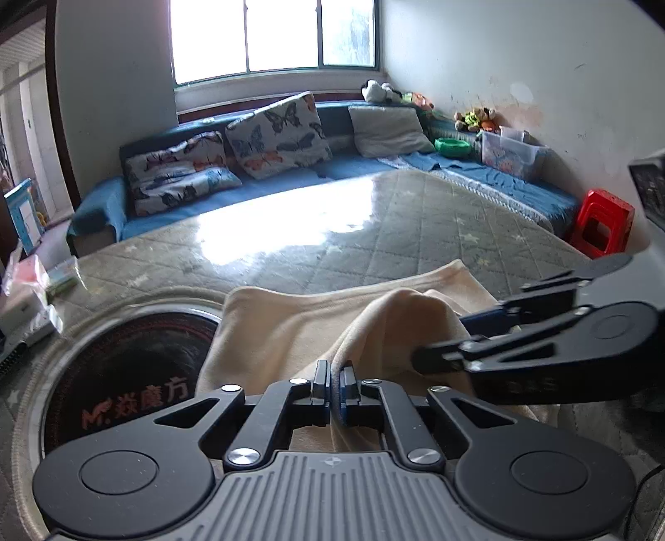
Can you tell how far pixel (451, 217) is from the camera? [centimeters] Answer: 43 centimeters, roughly.
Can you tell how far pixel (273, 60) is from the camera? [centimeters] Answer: 207 centimeters, roughly.
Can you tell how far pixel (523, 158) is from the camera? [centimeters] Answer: 147 centimeters, roughly.
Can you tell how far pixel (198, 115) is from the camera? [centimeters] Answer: 172 centimeters, roughly.
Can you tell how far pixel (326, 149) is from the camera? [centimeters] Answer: 180 centimeters, roughly.
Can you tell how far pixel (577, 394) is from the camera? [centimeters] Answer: 8 centimeters, roughly.
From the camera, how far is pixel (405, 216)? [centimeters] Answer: 43 centimeters.
